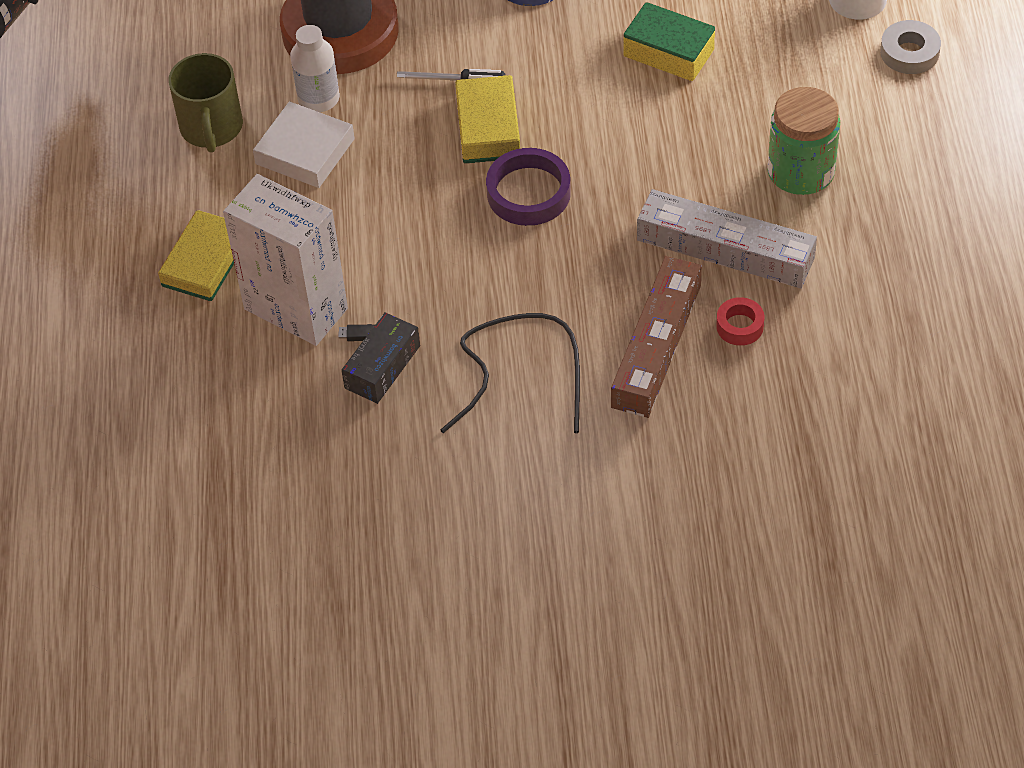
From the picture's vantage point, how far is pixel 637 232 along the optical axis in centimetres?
263.7

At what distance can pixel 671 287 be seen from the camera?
256.1cm

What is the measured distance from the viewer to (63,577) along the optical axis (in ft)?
7.948

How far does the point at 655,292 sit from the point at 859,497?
0.320 meters

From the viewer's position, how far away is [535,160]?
270.6 centimetres

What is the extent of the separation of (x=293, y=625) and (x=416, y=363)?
343mm

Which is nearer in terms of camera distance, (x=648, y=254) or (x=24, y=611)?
(x=24, y=611)

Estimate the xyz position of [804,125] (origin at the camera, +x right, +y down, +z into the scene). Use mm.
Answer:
(322, -284, 2598)

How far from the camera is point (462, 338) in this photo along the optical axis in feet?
8.442

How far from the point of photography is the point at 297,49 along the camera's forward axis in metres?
2.720

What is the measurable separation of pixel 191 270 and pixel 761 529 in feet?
2.292

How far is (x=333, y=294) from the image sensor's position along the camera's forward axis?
2.562 m

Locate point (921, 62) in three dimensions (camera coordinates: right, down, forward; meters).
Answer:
(0.480, -0.377, 2.765)

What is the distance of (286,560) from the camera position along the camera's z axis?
7.952 ft

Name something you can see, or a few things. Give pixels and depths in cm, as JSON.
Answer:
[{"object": "sponge", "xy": [199, 258], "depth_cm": 262.8}]

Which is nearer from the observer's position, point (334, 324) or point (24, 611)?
point (24, 611)

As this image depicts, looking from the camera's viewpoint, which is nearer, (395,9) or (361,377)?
(361,377)

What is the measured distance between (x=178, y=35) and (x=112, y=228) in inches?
11.99
